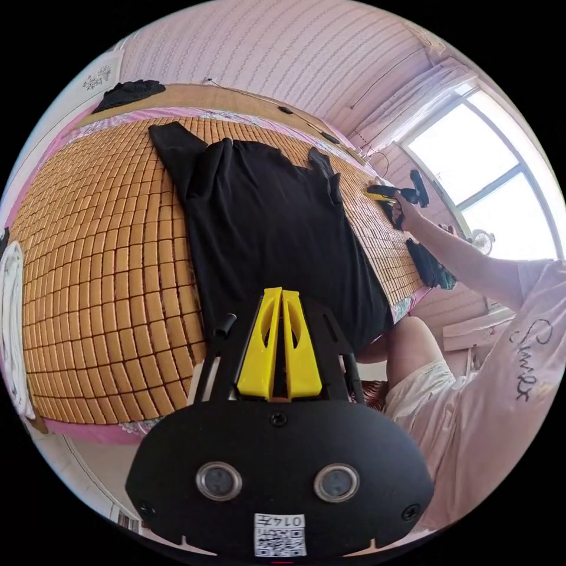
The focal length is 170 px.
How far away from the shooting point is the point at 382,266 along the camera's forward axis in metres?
0.51

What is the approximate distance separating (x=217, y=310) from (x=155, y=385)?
0.437 ft

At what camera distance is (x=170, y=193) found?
0.24 meters

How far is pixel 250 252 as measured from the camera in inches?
10.87

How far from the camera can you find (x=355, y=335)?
0.33 m

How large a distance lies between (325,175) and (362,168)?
0.79 meters

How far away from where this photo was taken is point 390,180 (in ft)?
4.76

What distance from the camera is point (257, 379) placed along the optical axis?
0.209ft

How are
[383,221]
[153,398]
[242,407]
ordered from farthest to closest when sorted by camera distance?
[383,221]
[153,398]
[242,407]

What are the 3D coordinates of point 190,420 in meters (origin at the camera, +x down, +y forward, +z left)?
(0.046, 0.042, 0.033)

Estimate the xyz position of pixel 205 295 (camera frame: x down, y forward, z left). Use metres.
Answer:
(0.008, 0.218, 0.112)

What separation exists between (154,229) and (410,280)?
0.86 meters

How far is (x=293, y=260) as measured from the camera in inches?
12.43

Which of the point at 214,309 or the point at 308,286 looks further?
the point at 308,286

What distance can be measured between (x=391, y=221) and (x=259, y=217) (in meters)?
0.80

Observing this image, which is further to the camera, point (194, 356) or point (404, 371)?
point (404, 371)

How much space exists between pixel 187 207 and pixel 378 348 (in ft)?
2.23

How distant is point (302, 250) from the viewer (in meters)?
0.34

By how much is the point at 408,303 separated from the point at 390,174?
178.5cm

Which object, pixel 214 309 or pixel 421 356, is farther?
pixel 421 356

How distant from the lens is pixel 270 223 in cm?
31.9

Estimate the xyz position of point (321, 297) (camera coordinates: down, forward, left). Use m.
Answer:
(0.016, 0.320, -0.070)

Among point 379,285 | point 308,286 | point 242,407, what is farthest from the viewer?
point 379,285
